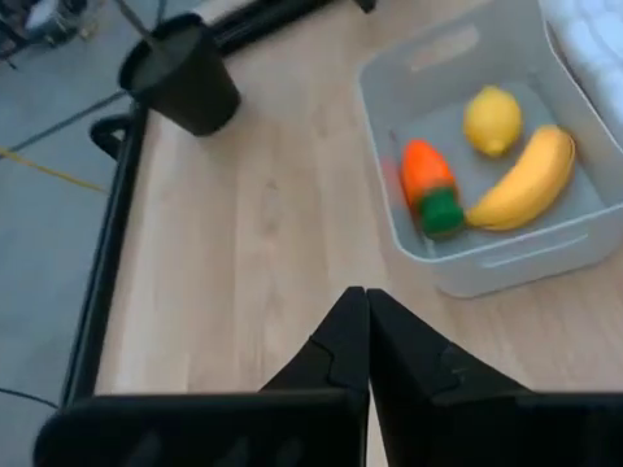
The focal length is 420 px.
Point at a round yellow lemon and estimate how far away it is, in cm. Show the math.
Pixel: (492, 117)
Endpoints: (471, 99), (515, 143)
Span in the image = √((515 - 471)² + (143 - 99)²) = 62 px
Physical span ≈ 4.5 cm
Distance from the camera = focal length × physical span / span in the image = 420 × 4.5 / 62 = 30.5 cm
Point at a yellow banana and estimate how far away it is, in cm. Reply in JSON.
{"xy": [527, 180], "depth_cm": 27.6}
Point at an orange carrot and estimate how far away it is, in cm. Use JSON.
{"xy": [430, 184], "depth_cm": 29.6}
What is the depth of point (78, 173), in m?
2.308
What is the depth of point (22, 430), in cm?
157.9
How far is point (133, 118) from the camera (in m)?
0.571
